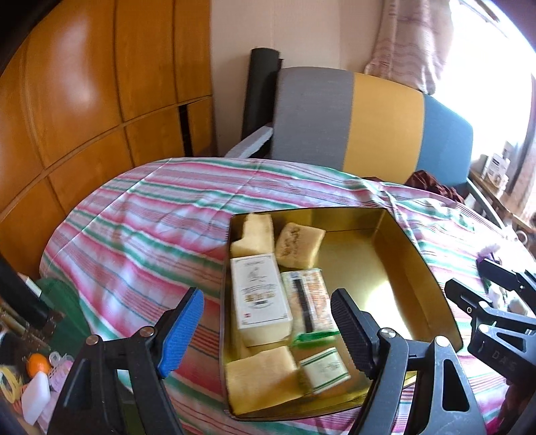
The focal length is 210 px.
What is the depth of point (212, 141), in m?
1.289
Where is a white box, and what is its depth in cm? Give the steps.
Location: (261, 304)
Opposite edges: (234, 303), (286, 295)
Apparent size = √((286 − 234)² + (303 − 295)²) = 53 px
True size ≈ 5.3 cm
Distance from the camera = focal length × true size ÷ apparent size = 210 × 5.3 ÷ 53 = 21.0 cm
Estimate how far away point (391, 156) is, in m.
0.812
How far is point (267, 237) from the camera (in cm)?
28.4
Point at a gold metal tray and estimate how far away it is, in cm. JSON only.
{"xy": [367, 256], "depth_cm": 31.1}
